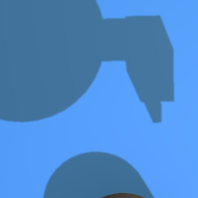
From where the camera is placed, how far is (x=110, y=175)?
0.232 m

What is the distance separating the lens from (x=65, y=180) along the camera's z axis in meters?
0.233

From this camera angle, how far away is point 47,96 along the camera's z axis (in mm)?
231

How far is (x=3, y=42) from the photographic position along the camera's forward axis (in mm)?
230
